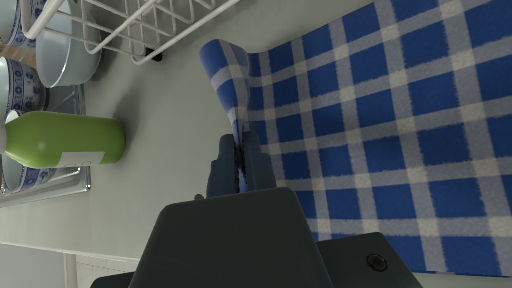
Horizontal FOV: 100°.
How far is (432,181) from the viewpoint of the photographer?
14.3cm

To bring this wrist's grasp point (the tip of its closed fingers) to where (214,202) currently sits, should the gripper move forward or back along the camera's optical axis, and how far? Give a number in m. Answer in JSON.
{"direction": "back", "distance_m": 0.120}

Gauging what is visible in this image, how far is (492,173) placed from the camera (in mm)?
128

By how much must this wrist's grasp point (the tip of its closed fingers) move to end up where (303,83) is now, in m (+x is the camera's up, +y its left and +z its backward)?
(0.051, -0.054, -0.020)

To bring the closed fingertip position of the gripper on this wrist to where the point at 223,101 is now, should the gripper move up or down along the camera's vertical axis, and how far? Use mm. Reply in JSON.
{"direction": "up", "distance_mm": 29}

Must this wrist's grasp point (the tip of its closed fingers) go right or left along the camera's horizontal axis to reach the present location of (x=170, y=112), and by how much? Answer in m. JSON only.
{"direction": "left", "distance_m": 0.100}

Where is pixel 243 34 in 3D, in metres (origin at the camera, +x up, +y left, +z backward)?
(0.114, 0.013, -0.227)

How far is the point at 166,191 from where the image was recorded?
288 millimetres

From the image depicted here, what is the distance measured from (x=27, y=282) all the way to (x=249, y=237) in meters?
3.241

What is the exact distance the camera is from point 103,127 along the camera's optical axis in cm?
31.5

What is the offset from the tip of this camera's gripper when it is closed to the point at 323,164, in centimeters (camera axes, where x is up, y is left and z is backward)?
(-1.8, -6.8, -1.1)

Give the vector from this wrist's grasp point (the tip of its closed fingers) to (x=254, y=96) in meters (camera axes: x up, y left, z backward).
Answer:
(0.043, -0.011, -0.034)

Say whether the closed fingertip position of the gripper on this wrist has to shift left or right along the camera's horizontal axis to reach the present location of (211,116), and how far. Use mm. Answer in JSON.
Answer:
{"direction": "left", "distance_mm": 38}

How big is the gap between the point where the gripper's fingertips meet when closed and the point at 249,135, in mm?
16

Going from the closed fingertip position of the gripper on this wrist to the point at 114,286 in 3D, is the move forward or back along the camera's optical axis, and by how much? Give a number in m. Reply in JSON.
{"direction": "back", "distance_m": 0.112}

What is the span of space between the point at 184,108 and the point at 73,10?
0.765ft

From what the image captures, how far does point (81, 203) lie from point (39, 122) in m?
0.227

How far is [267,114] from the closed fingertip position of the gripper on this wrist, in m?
0.050

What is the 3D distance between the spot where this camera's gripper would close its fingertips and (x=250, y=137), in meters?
0.019

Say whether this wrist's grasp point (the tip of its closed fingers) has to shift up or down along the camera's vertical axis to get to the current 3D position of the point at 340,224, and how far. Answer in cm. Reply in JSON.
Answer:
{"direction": "down", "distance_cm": 6.4}
